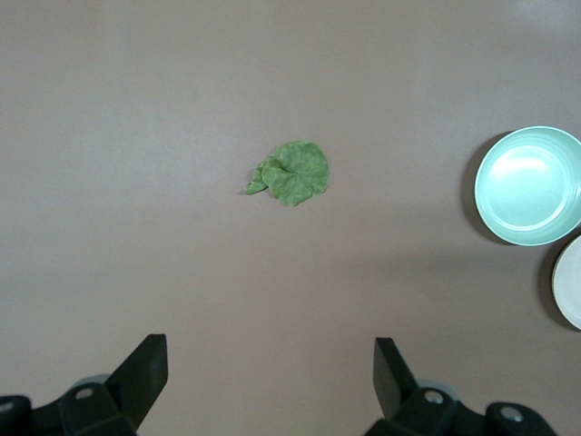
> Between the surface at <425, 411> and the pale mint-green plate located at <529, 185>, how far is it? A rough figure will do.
I get 63 centimetres.
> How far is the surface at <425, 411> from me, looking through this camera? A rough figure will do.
Estimated at 10 centimetres.
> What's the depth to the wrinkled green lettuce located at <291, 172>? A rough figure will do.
About 60 centimetres.
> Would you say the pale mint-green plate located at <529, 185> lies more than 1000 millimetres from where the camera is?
No
